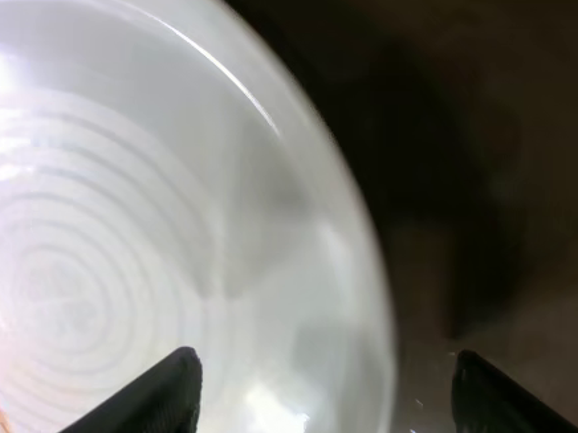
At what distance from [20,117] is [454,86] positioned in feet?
0.35

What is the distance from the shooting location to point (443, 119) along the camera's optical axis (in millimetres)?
90

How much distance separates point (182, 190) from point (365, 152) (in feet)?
0.15

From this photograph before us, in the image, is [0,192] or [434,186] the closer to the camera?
[434,186]

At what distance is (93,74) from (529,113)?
0.10 metres

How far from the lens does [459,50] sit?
0.284ft

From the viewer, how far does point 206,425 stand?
12.6 cm

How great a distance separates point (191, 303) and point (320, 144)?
5.5 centimetres

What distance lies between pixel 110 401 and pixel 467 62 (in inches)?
3.61

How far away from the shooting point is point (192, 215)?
110mm

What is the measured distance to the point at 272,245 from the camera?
0.11 m

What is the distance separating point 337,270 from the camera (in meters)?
0.10

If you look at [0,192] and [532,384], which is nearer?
[532,384]

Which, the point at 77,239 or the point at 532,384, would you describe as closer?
the point at 532,384

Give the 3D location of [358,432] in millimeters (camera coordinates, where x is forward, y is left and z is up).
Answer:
(112, -19, -57)

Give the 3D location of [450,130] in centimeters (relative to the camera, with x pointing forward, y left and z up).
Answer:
(9.0, -3.5, 1.9)

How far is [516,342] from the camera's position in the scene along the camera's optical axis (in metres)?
0.10

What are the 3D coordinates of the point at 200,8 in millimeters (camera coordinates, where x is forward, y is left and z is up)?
(97, 19, 47)

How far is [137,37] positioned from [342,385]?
0.10 meters

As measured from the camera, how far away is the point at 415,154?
93 millimetres

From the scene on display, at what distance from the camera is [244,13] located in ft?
0.32
